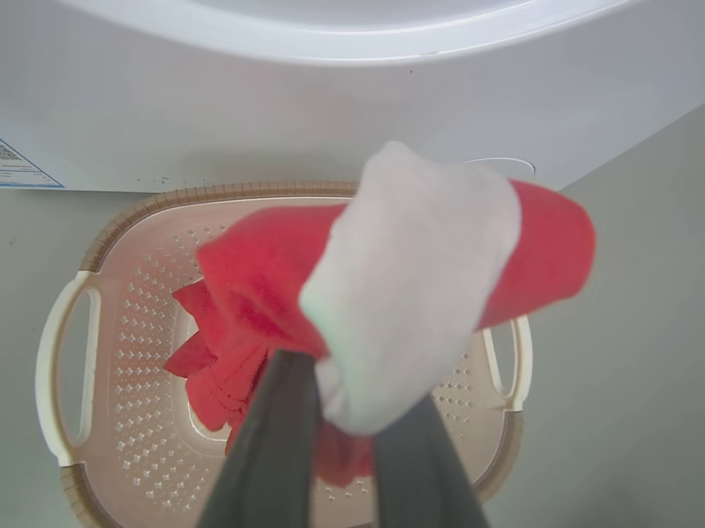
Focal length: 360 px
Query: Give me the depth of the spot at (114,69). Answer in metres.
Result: Somewhere near 0.215 m.
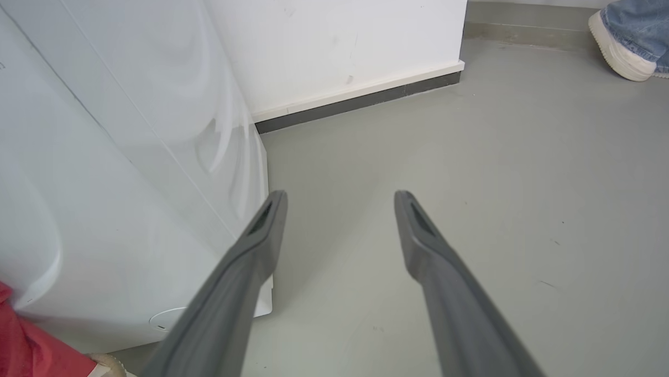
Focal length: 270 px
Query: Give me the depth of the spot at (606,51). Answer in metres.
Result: Somewhere near 0.802 m.
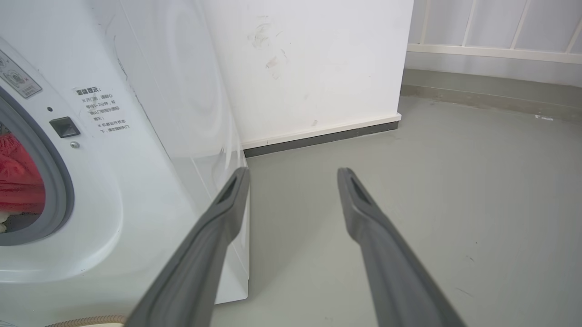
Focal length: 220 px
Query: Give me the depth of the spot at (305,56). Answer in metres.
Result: Somewhere near 0.786 m.
